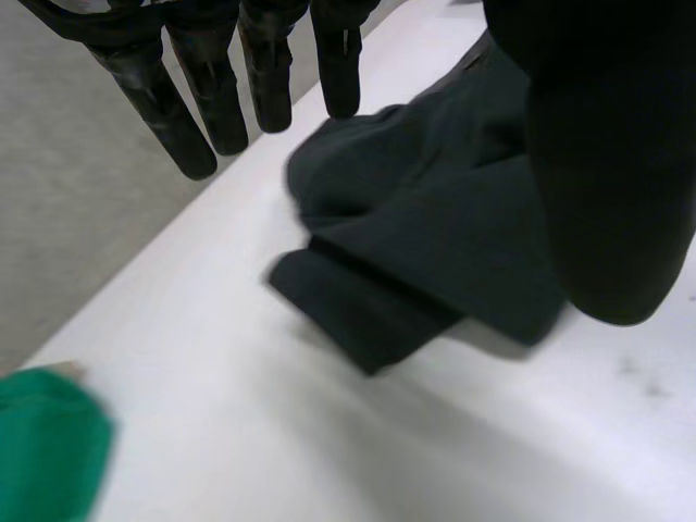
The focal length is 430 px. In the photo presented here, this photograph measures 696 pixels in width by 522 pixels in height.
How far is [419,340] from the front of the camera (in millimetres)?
266

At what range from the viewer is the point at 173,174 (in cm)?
66.9
